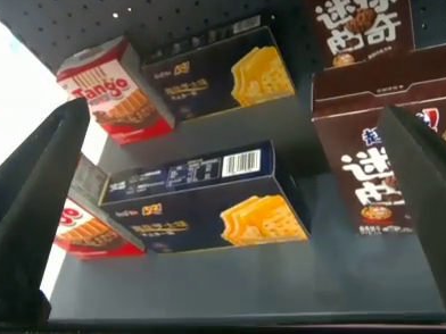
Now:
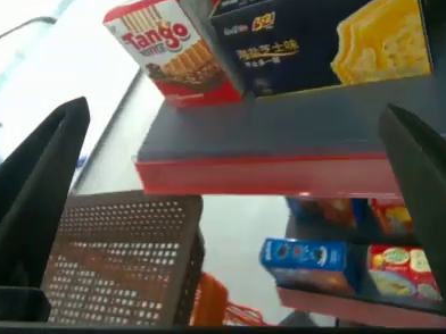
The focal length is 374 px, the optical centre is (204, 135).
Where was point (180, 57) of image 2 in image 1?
[75, 227]
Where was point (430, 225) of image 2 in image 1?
on the gripper
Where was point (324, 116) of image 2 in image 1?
[221, 282]
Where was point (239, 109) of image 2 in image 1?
[143, 265]
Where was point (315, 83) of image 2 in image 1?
[210, 245]
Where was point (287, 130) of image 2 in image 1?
[188, 297]
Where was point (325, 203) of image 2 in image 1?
hidden
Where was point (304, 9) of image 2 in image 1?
[187, 203]
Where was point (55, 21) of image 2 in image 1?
out of view
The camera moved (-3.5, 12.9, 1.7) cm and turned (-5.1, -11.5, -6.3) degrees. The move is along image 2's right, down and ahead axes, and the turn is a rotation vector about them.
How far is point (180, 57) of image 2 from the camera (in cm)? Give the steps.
Same point in image 1: (75, 227)
Lens distortion: small
Without the rotation = (75, 227) rotated by (5.1, 11.5, 6.3) degrees = (149, 179)
Disparity in y = 179 − 57 = 122 px
Pixels from centre = 179 − 135 = 44 px
Depth = (focal length × move down − pixels from centre × move ahead) / disparity = (374 × 12.9 − 44 × 1.7) / 122 = (4824.6 − 74.8) / 122 = 4749.8 / 122 = 38.9 cm
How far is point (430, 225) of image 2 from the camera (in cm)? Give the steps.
Same point in image 1: it moves with the camera, so can't triangulate
Depth by eye ≈ 9.4 cm
